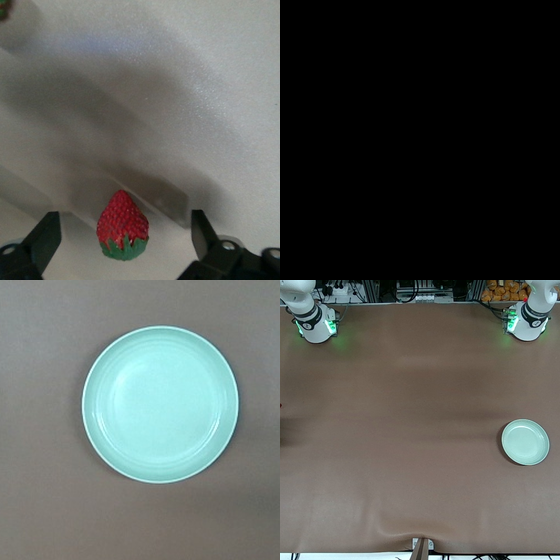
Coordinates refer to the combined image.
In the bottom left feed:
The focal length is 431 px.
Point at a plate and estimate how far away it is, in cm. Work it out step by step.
Location: (161, 405)
Edges: (161, 325), (161, 483)
Size in the image = 483 - 325 = 158 px
Actual size ≈ 20.0 cm
Depth = focal length * actual size / size in the image = 431 * 20.0 / 158 = 54.6 cm
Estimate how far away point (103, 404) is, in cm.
56.2
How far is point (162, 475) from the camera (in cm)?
57.2
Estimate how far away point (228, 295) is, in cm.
53.8
